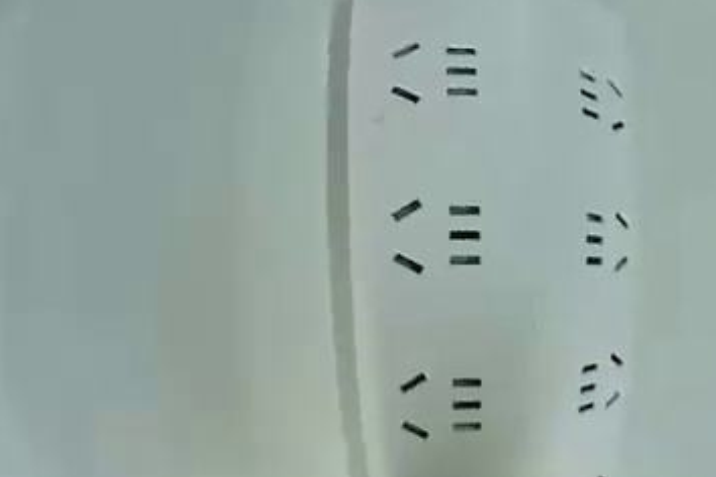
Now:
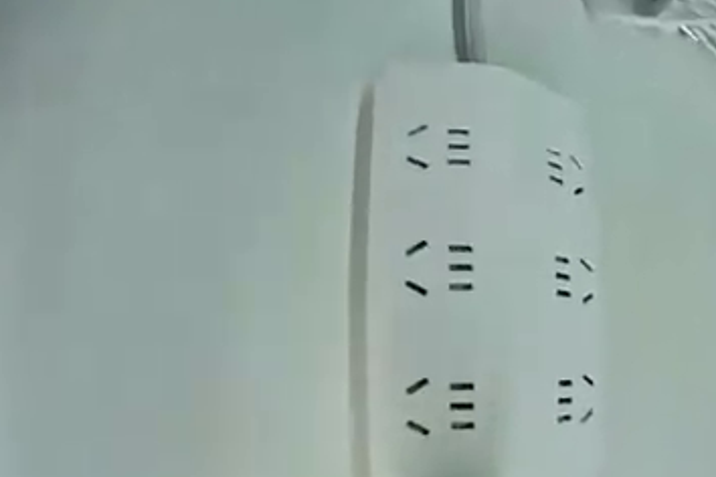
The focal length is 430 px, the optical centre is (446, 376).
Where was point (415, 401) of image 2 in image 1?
[411, 399]
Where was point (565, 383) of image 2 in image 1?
[589, 368]
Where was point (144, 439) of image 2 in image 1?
[124, 445]
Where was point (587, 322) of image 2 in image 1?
[620, 290]
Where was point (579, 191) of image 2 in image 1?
[618, 125]
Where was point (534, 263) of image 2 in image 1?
[559, 225]
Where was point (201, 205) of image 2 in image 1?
[144, 174]
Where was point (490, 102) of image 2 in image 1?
[502, 12]
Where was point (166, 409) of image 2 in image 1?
[141, 412]
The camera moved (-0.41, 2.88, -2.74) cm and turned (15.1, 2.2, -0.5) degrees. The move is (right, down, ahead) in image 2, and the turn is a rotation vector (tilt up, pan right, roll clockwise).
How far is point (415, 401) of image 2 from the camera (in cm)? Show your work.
In image 1: (411, 399)
Lens distortion: small
Corrected for the turn = (411, 399) rotated by (-15.1, -2.2, 0.5) degrees = (391, 517)
Shift in y = 517 − 401 = 116 px
Pixels from centre = 517 − 376 = 141 px
Depth = (focal length × move down − pixels from centre × move ahead) ÷ shift = (430 × 2.88 − 141 × (-2.74)) ÷ 116 = (1238.4 − (-386.34)) ÷ 116 = 1624.74 ÷ 116 = 14.0 cm
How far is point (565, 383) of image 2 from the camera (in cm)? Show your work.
In image 1: (589, 368)
Lens distortion: small
Corrected for the turn = (589, 368) rotated by (-15.1, -2.2, 0.5) degrees = (574, 484)
Shift in y = 484 − 383 = 101 px
Pixels from centre = 484 − 376 = 108 px
Depth = (focal length × move down − pixels from centre × move ahead) ÷ shift = (430 × 2.88 − 108 × (-2.74)) ÷ 101 = (1238.4 − (-295.92)) ÷ 101 = 1534.32 ÷ 101 = 15.2 cm
